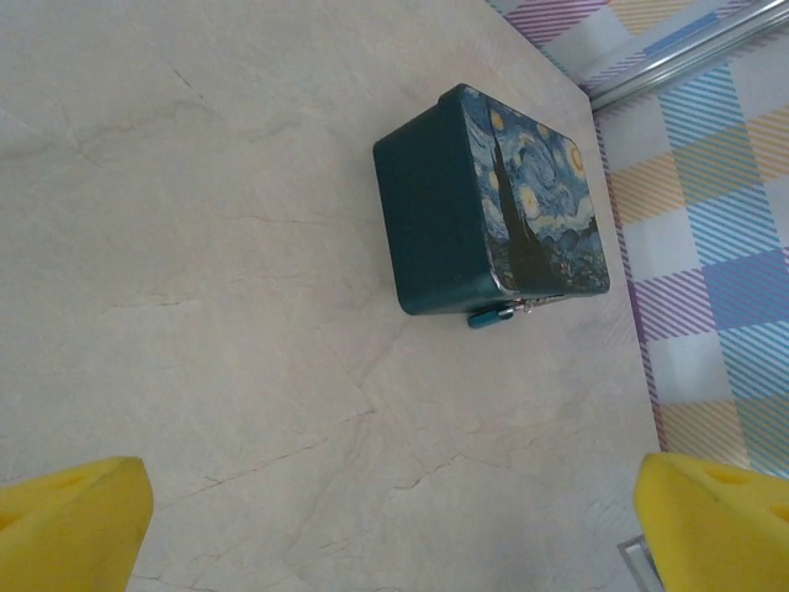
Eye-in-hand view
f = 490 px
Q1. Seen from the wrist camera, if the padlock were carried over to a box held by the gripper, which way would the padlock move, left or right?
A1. left

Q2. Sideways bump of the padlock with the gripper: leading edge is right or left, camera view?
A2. right

